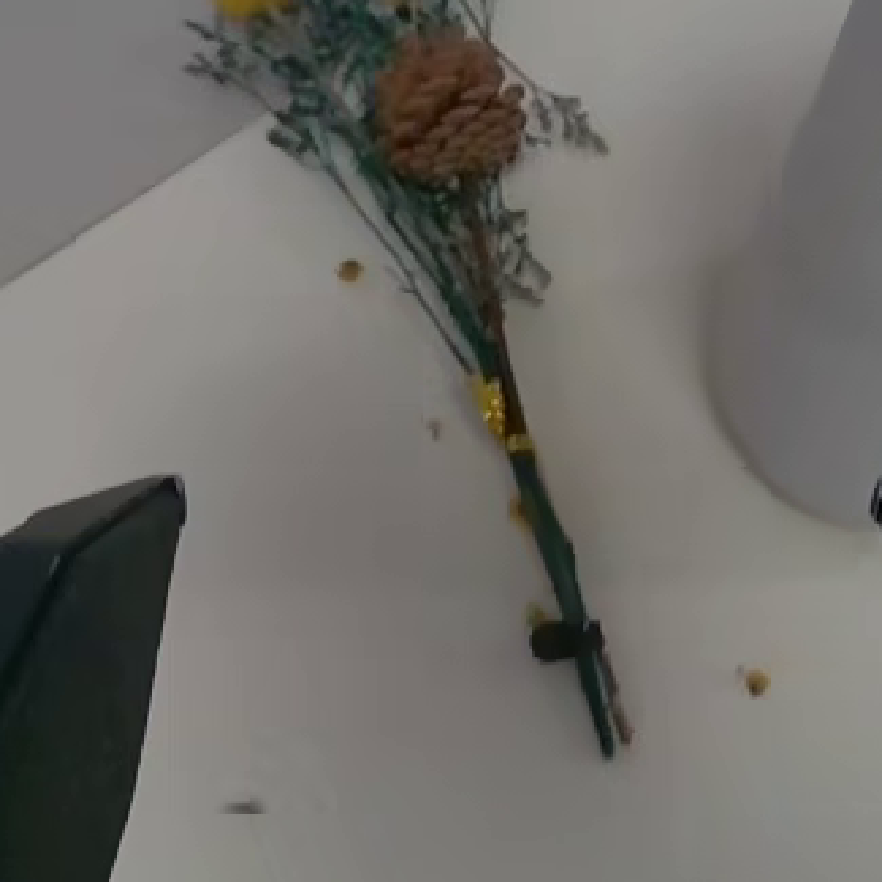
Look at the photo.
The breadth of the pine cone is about 3.6 cm.
